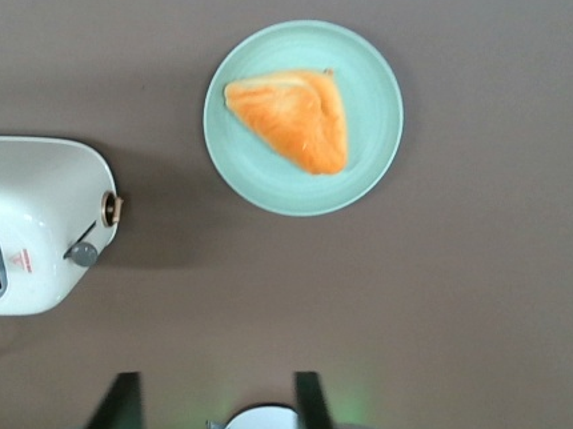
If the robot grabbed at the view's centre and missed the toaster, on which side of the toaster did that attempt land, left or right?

right

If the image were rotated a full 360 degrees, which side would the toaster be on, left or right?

left

